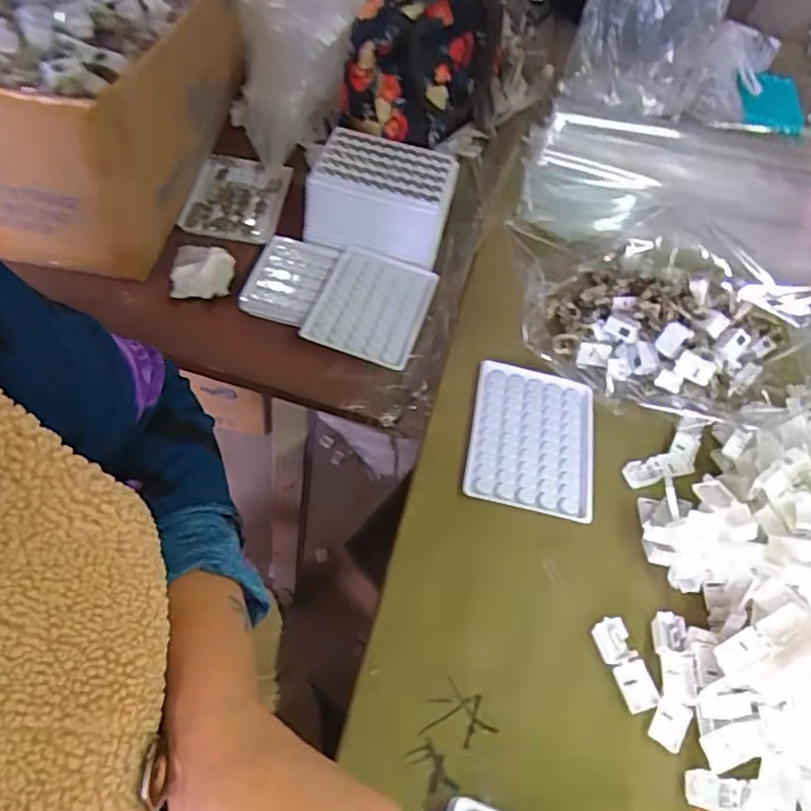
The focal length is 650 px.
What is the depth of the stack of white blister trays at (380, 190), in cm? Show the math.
Endpoints: (306, 180), (447, 215)
Actual span ≈ 14.1 cm
Apparent span = √((447 - 306)² + (215 - 180)²) = 145 px
Depth = focal length · actual span / apparent span = 650 · 14.1 / 145 = 63.2 cm
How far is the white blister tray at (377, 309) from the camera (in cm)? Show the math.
Endpoints: (322, 287), (422, 323)
Actual span ≈ 9.7 cm
Apparent span = √((422 - 322)² + (323 - 287)²) = 106 px
Depth = focal length · actual span / apparent span = 650 · 9.7 / 106 = 59.5 cm
